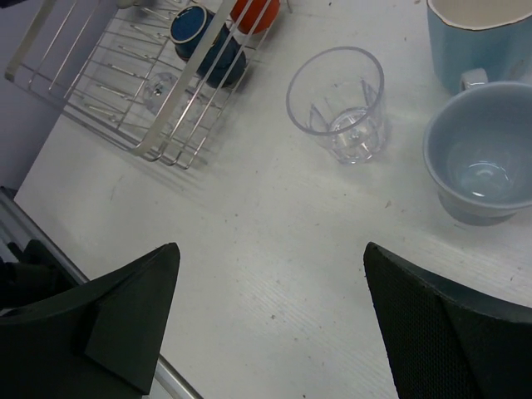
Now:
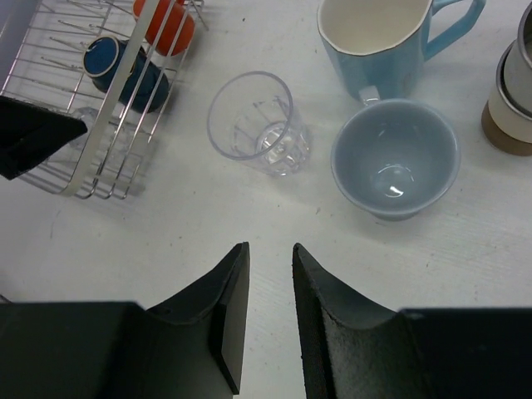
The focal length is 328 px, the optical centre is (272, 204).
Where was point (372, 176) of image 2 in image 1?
[460, 172]
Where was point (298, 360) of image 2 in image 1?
[346, 359]
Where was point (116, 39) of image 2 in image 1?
[205, 9]
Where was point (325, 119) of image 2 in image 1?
[407, 109]
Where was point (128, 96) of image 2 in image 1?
[207, 67]
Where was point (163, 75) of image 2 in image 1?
[242, 52]
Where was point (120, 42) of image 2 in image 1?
[208, 12]
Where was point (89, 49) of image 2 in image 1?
[178, 16]
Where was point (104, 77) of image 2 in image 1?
[188, 44]
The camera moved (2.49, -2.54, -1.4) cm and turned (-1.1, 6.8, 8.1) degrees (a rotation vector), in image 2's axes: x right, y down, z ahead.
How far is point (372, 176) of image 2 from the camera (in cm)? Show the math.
Same point in image 1: (460, 172)
Lens distortion: small
Without the rotation = (460, 172) rotated by (1.1, -6.8, -8.1) degrees = (406, 146)
Parallax in x = 406 − 372 = 34 px
Pixels from centre = 406 − 272 = 134 px
Depth = (focal length × move right − pixels from centre × move ahead) ÷ parallax = (328 × 2.49 − 134 × (-1.4)) ÷ 34 = (816.72 − (-187.6)) ÷ 34 = 1004.32 ÷ 34 = 29.5 cm
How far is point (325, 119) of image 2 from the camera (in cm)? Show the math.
Same point in image 1: (407, 109)
Lens distortion: small
Without the rotation = (407, 109) rotated by (1.1, -6.8, -8.1) degrees = (350, 91)
Parallax in y = 91 − 119 = -28 px
Pixels from centre = 91 − 204 = -113 px
Depth = (focal length × move down − pixels from centre × move ahead) ÷ parallax = (328 × (-2.54) − (-113) × (-1.4)) ÷ (-28) = (-833.12 − 158.2) ÷ (-28) = -991.32 ÷ (-28) = 35.4 cm
